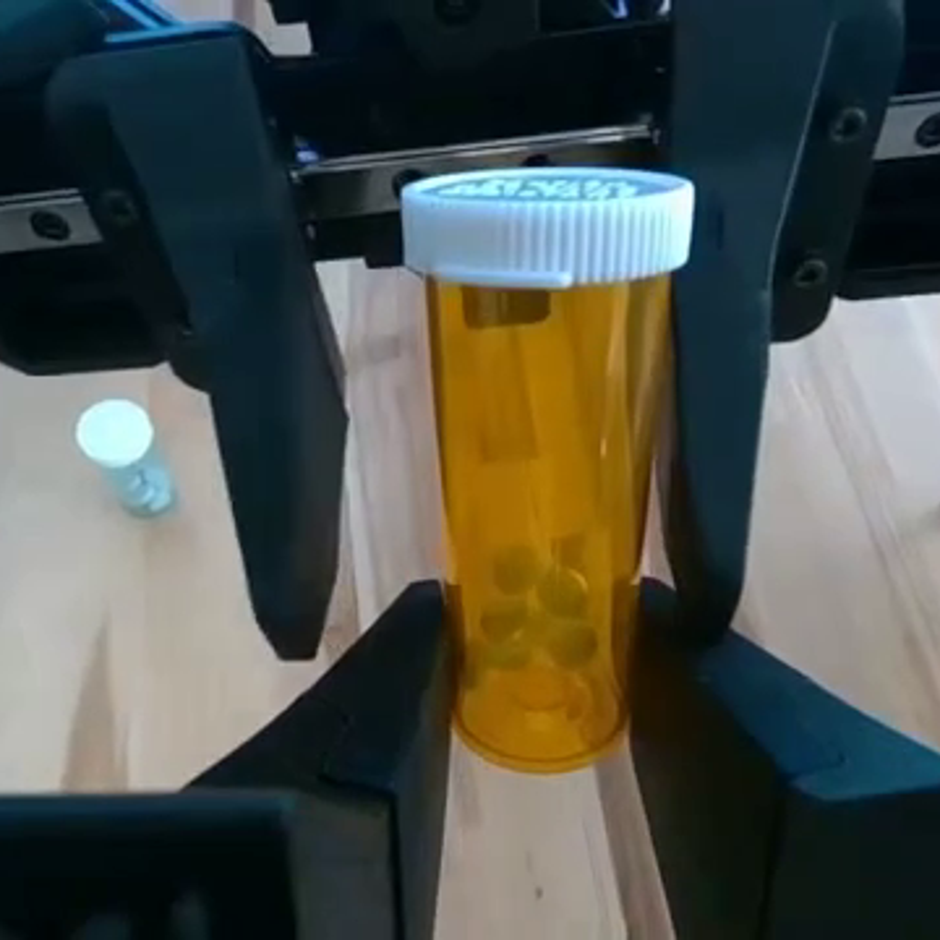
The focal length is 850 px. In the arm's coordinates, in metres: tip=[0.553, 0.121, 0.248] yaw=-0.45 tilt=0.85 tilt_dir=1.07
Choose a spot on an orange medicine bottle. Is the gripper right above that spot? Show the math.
Orange medicine bottle: pixel (549, 246)
Where the gripper would land: (541, 616)
Offset right in the image: about -0.005 m
Offset up in the image: about 0.020 m
Image right, in the arm's axes = (cos(yaw), sin(yaw)) = (cos(-0.45), sin(-0.45)) = (0.900, -0.435)
Image up, in the arm's axes = (-sin(yaw), cos(yaw)) = (0.435, 0.900)
Move = offset right * image right + offset up * image up = -0.005 * (0.900, -0.435) + 0.020 * (0.435, 0.900) = (0.004, 0.020) m
Goal = tip + move = (0.553, 0.121) + (0.004, 0.020) = (0.557, 0.141) m
Distance to move = sqrt(0.004^2 + 0.020^2) = 0.02040 m
Lined up (within 0.02 m)? 0.02040 >= 0.02, so no
